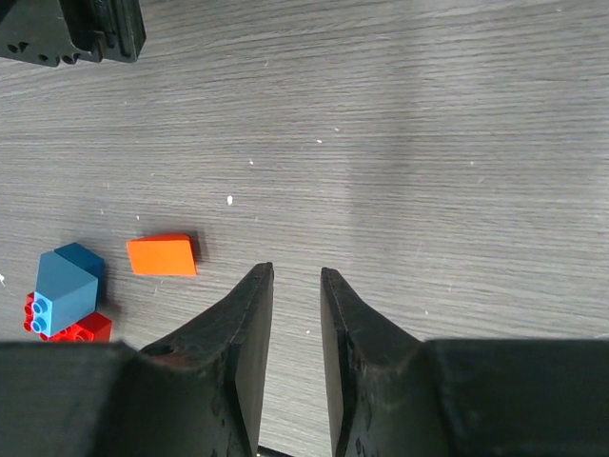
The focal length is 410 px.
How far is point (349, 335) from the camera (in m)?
0.084
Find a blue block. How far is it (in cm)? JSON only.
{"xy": [66, 294], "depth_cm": 27.8}
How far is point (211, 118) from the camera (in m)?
0.247
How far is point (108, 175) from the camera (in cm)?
29.3
